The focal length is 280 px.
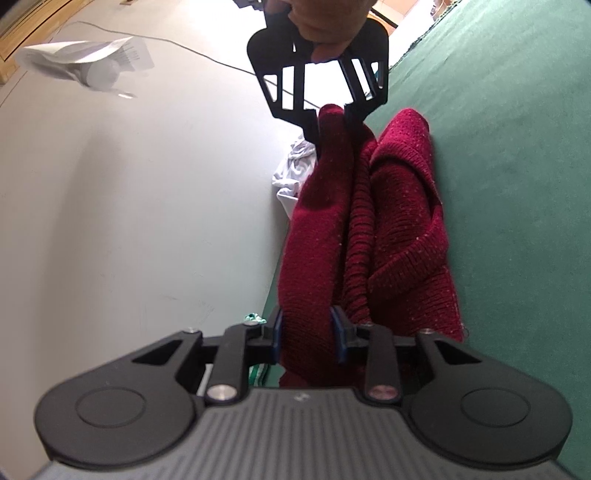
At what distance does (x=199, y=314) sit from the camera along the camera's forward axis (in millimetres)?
623

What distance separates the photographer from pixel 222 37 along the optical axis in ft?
2.514

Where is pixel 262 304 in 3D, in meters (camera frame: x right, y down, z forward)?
(-0.097, 0.127, 0.685)

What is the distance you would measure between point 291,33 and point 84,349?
73.3cm

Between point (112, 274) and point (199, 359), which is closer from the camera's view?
point (199, 359)

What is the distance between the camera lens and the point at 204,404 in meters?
0.057

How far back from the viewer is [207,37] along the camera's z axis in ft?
2.441

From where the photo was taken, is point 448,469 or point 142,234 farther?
point 142,234

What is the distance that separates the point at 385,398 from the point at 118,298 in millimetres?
673

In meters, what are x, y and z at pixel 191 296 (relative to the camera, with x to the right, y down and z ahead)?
(-0.262, 0.102, 0.623)

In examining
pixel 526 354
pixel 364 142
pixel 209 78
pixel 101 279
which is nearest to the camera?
pixel 526 354

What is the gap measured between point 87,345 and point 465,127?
2.676 ft

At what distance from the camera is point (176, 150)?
65.9cm

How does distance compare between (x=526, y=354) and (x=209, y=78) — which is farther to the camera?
(x=209, y=78)

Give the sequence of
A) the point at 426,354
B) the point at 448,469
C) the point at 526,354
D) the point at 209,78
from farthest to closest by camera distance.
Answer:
the point at 209,78 > the point at 526,354 > the point at 426,354 > the point at 448,469

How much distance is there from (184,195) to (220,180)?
10.4cm

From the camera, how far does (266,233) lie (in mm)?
719

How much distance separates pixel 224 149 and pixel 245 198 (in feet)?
0.518

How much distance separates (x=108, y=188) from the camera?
1.874ft

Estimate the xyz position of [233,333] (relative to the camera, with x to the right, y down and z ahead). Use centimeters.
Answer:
(-2.6, 3.0, 10.0)

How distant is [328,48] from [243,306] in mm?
605

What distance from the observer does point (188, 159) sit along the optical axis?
670 millimetres

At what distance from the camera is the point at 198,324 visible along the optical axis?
61.8 cm
